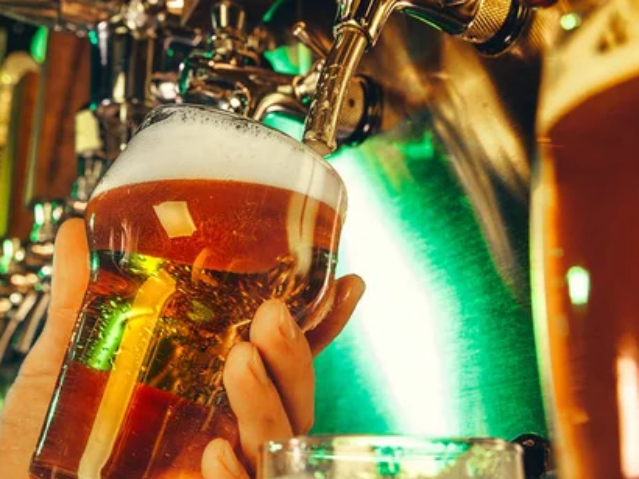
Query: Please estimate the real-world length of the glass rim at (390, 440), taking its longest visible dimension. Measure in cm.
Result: 7.1
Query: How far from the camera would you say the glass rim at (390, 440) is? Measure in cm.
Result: 37.1
